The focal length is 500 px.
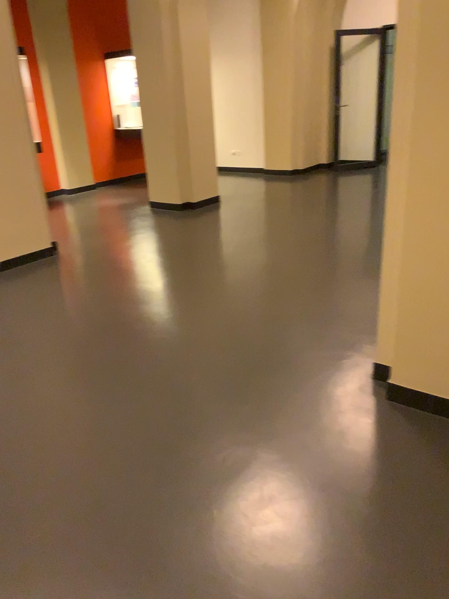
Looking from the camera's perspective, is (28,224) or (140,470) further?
(28,224)

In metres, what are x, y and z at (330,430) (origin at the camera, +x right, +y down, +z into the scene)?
(0.46, 0.59, 2.14)

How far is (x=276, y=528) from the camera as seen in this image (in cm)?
168

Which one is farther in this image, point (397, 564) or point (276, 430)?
point (276, 430)

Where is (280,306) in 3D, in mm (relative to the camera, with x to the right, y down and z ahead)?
(390, 93, 3391)

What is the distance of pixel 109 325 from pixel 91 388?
30.0 inches

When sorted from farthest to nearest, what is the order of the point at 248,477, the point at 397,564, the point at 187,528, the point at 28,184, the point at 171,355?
the point at 28,184
the point at 171,355
the point at 248,477
the point at 187,528
the point at 397,564

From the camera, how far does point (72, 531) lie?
1.72 metres

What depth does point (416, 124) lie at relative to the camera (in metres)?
1.88

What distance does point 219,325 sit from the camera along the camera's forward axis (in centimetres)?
319

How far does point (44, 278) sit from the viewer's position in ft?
13.9

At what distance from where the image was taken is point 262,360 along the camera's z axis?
8.99 ft

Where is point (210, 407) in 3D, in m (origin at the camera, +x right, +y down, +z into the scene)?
(-0.06, 0.54, 2.37)

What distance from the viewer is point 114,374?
269 cm

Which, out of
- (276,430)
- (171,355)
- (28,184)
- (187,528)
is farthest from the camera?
(28,184)

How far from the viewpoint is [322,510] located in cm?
174

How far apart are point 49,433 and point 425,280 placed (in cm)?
176

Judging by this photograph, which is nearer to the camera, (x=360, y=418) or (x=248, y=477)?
(x=248, y=477)

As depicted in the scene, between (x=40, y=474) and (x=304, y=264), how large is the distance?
108 inches

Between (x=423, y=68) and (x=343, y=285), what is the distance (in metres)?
1.95

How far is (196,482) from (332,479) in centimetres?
51

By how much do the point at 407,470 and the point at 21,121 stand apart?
4.19 m

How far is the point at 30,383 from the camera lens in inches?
104
